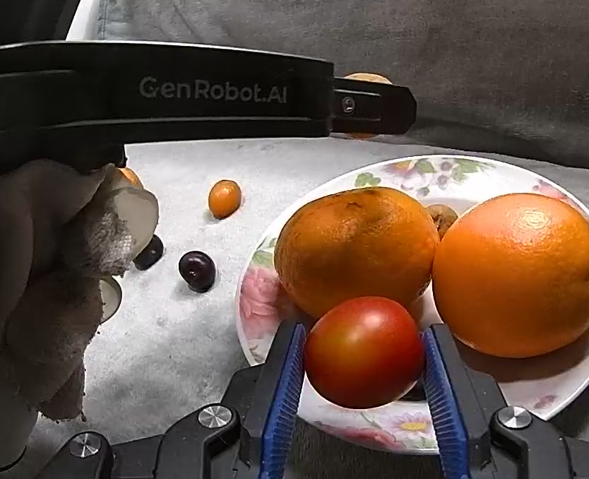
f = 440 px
- est. distance the surface at (54, 357) to the surface at (393, 458) (centimeters): 12.5
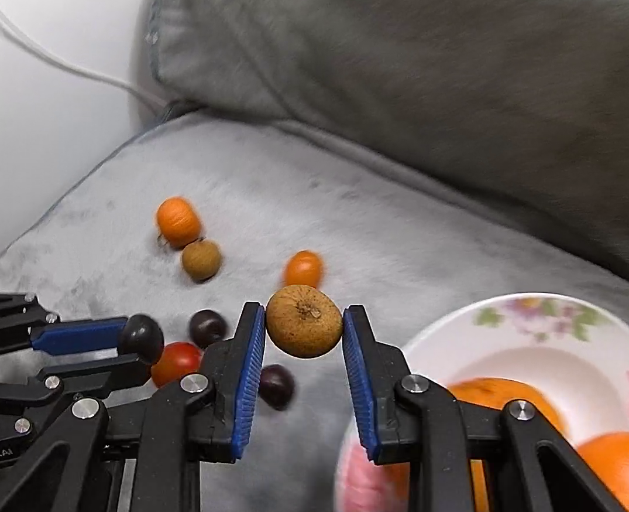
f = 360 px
- est. distance the surface at (558, 154) to the surface at (536, 40) (centimeters): 6.8
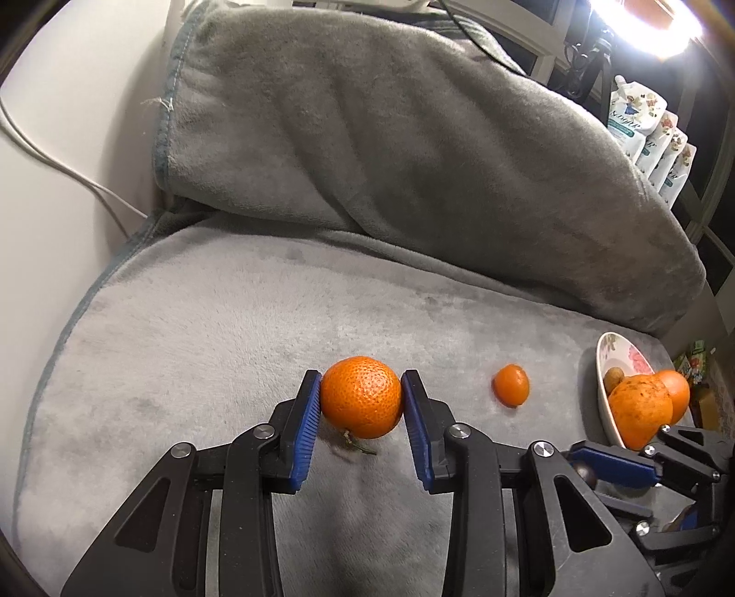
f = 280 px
- est. distance the surface at (149, 424) to the surface at (373, 516) (centimeters): 11.9
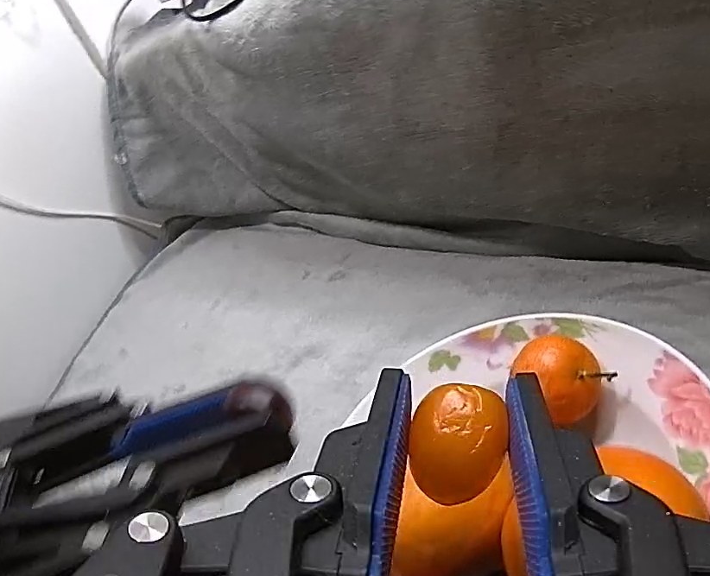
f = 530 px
- est. distance the surface at (489, 344) to the surface at (299, 489) (centimeters): 17.2
